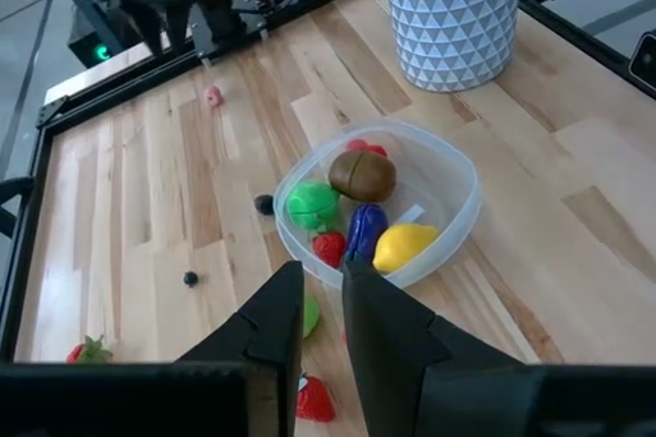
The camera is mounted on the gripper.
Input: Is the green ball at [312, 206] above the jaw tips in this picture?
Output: Yes
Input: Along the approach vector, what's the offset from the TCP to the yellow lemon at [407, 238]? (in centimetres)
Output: About 20.7 cm
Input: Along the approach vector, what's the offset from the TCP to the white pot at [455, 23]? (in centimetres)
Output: About 35.0 cm
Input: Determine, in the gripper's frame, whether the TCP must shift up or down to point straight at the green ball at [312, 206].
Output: Down
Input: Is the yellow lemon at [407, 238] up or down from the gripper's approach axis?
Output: Down
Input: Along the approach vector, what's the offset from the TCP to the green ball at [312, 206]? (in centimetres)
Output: About 26.3 cm
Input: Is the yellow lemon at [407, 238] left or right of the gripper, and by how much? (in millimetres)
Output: 81 mm right
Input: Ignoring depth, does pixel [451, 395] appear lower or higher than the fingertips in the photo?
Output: Lower
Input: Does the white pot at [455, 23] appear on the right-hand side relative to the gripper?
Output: Yes
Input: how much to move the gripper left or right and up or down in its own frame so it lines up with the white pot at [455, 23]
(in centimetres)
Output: 15.0 cm right and 9.1 cm up
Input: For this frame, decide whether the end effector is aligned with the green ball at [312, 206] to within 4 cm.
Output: No
